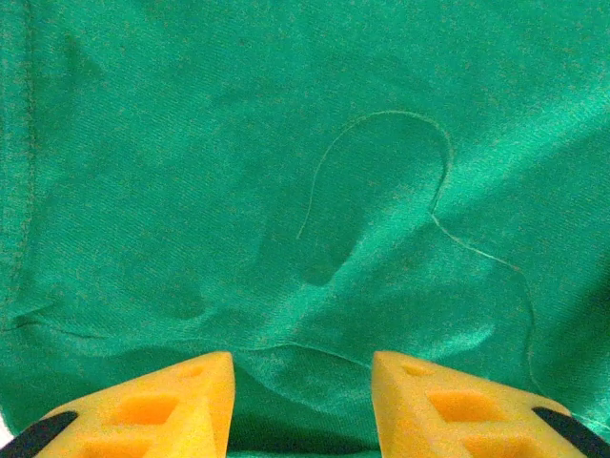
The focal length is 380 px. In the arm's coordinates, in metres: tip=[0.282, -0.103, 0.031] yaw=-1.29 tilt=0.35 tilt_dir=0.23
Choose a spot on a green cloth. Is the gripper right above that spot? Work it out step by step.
Green cloth: pixel (170, 128)
Where the gripper would land: (301, 351)
Offset right in the picture ≈ -0.034 m
Offset up in the picture ≈ 0.061 m
Picture right, in the arm's axes = (cos(yaw), sin(yaw)) = (cos(-1.29), sin(-1.29)) = (0.277, -0.961)
Picture up, in the arm's axes = (-sin(yaw), cos(yaw)) = (0.961, 0.277)
Move = offset right · picture right + offset up · picture up = -0.034 · (0.277, -0.961) + 0.061 · (0.961, 0.277) = (0.049, 0.050) m
Goal = tip + move = (0.282, -0.103) + (0.049, 0.050) = (0.331, -0.053) m
Length of the move = √(0.049² + 0.050²) = 0.070 m
Lined up (within 0.02 m)? 0.070 ≥ 0.02, so no
